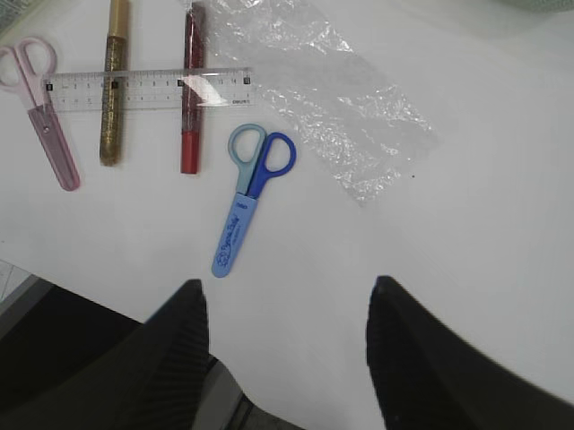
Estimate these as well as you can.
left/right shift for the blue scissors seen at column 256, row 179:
Left 2 cm.
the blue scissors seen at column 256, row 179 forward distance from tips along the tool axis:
22 cm.
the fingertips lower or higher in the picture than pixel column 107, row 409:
Higher.
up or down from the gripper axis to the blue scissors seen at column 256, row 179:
Down.
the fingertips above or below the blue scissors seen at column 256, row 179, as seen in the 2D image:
Below.
